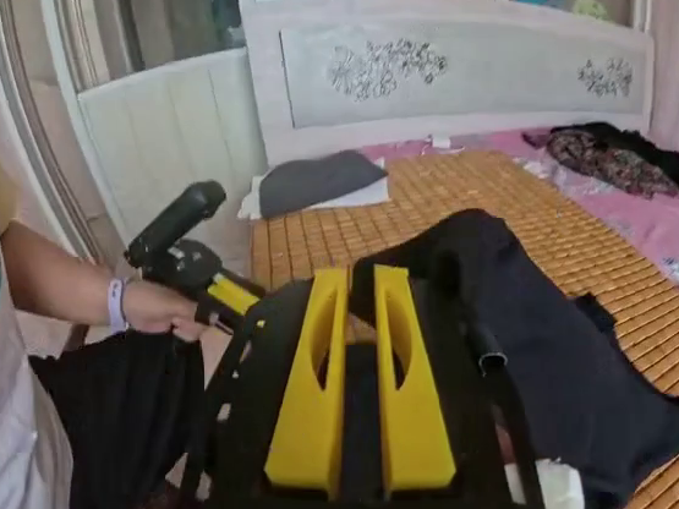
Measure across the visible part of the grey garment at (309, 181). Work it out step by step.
Real size ≈ 33.3 cm
Edges: (259, 196), (372, 163)
Size in the image = sqrt((372 - 259)^2 + (196 - 163)^2) = 118 px
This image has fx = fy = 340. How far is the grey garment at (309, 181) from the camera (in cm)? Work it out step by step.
Distance from the camera = focal length * real size / size in the image = 340 * 33.3 / 118 = 95.9 cm
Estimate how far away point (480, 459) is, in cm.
6.0
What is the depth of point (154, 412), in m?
0.402
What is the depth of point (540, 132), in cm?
125.1
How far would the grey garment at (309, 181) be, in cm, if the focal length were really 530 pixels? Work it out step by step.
Distance from the camera = focal length * real size / size in the image = 530 * 33.3 / 118 = 149.6 cm
